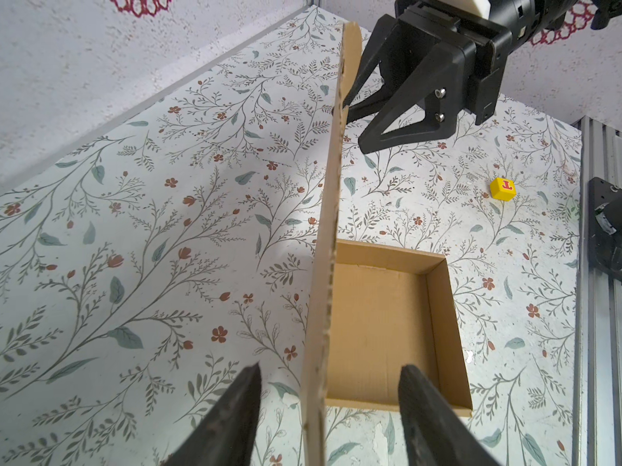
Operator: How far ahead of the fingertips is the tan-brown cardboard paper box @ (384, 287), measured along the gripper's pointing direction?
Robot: Around 196 mm to go.
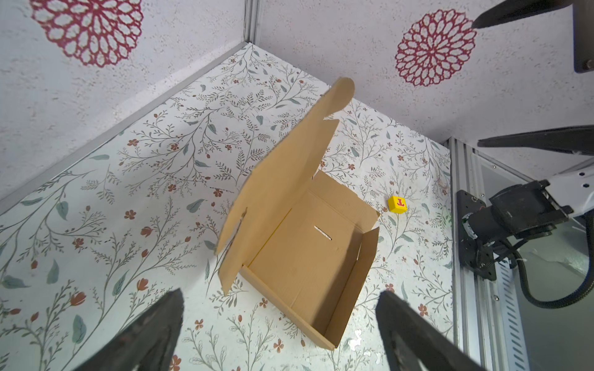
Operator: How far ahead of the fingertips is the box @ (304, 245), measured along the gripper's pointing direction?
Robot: Around 220 mm to go.
